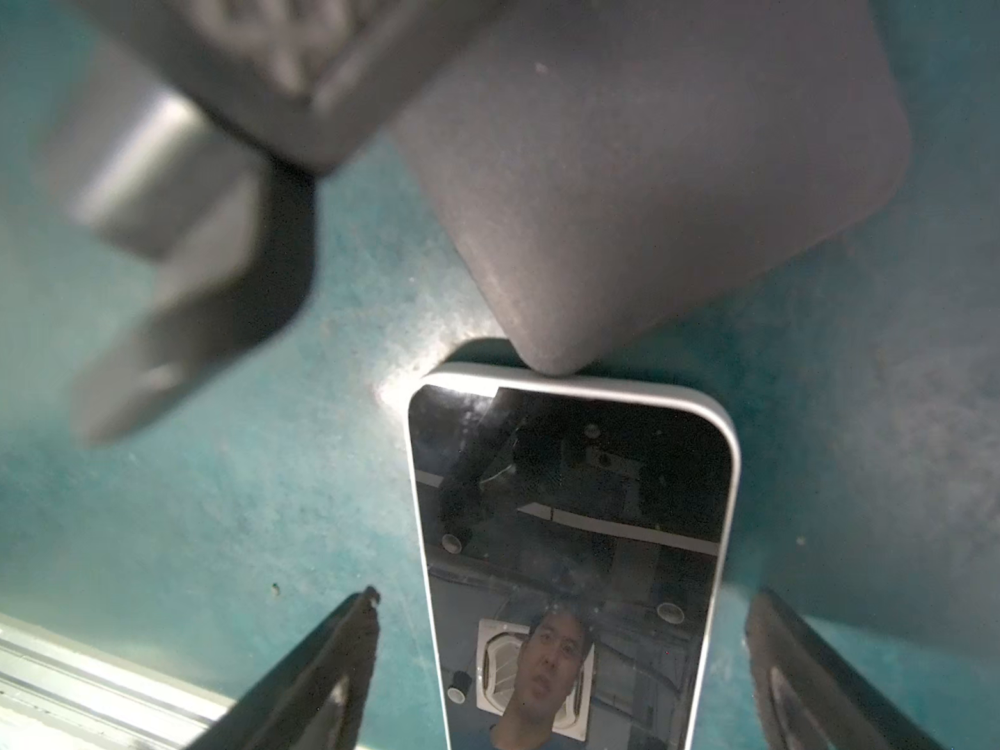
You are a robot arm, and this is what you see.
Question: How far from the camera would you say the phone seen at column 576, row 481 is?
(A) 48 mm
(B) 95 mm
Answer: B

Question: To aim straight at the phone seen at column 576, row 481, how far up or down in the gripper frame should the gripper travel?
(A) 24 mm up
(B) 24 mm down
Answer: A

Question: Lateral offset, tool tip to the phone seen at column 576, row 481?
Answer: 4 mm right

